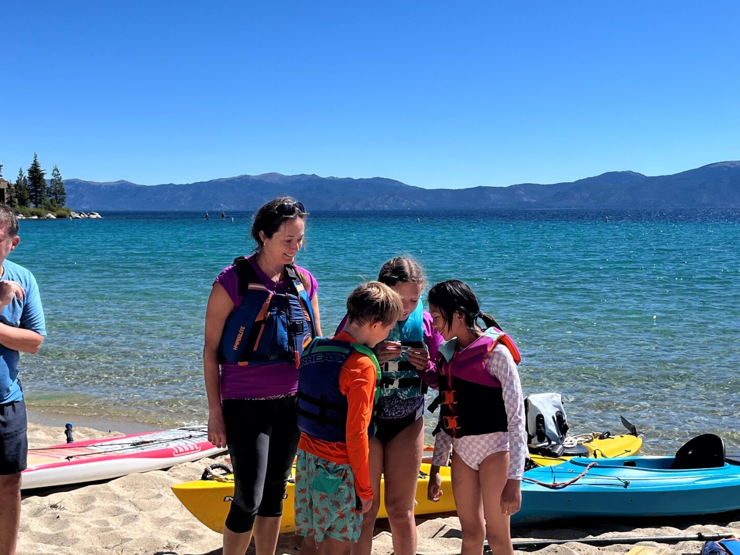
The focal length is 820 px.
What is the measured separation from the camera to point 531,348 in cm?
1460

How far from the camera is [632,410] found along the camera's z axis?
10.1 m

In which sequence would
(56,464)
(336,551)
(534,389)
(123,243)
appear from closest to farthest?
(336,551) < (56,464) < (534,389) < (123,243)

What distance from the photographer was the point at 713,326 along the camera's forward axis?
1727 cm

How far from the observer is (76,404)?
33.5 ft

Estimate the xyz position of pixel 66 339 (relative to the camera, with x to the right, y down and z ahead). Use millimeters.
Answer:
(-5692, 1158, 14978)

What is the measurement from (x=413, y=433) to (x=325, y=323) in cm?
1406

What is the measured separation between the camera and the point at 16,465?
3981 millimetres

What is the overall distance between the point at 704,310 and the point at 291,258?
18281 millimetres

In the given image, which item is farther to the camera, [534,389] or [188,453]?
[534,389]

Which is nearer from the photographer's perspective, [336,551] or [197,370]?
[336,551]

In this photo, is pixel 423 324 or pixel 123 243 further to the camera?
pixel 123 243

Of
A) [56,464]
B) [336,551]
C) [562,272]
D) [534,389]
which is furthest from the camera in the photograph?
[562,272]

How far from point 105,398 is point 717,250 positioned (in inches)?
1879

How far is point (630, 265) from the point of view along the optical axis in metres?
37.0

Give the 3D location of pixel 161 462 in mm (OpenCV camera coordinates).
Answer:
(-1743, 1546, 6689)

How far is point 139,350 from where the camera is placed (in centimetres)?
1381

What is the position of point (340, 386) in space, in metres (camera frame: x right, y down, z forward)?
(-0.13, 0.47, 3.52)

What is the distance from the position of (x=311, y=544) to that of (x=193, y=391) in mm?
7511

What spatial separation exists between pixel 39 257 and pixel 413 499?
44.1 m

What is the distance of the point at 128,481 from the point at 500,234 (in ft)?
235

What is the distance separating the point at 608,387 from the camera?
37.1 ft

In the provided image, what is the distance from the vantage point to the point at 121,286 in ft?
82.9
